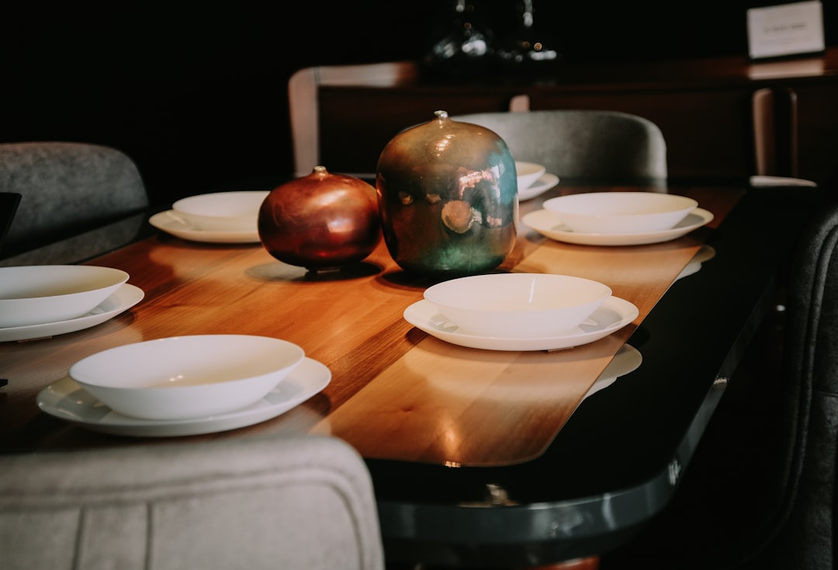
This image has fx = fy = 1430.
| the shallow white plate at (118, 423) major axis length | 0.3 m |
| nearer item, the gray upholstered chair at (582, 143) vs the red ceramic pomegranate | The red ceramic pomegranate |
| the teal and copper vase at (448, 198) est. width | 0.2 m |
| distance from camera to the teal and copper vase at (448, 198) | 1.7 m |
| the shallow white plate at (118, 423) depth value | 1.3 m |
